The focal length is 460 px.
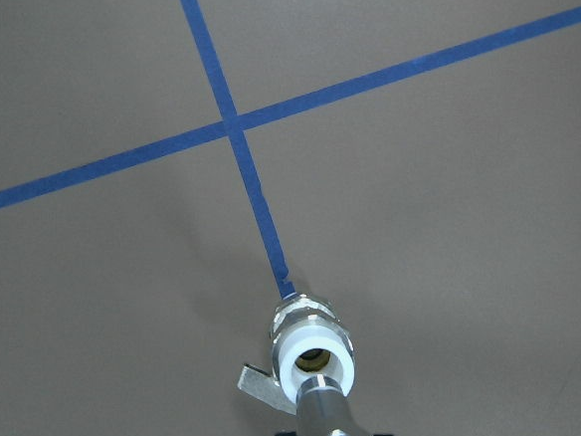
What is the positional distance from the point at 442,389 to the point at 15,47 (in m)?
0.348

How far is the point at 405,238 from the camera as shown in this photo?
299 mm

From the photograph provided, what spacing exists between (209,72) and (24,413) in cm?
24.5

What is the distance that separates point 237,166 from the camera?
0.292 meters

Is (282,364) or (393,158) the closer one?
(282,364)

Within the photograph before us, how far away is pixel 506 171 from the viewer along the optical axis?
30.0cm

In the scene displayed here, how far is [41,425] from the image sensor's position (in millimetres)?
294

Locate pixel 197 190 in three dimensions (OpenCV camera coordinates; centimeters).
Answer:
(-5.9, -1.7, 29.1)

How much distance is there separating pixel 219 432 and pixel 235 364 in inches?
1.79

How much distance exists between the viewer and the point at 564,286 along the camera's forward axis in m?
0.306

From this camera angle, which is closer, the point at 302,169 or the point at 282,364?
the point at 282,364

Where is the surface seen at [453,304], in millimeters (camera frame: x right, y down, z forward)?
(108, 57, 303)

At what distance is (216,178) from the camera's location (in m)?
0.292

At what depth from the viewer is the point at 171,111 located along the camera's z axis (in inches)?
11.33

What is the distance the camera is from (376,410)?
0.304 meters

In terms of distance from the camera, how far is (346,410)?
17.8 cm

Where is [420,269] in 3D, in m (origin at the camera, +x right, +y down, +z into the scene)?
(0.085, 0.034, 0.301)

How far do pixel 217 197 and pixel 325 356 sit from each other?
0.407 ft

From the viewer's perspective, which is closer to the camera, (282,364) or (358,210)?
(282,364)

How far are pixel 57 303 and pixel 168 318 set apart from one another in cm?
7.0

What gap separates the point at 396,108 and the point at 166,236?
0.553ft
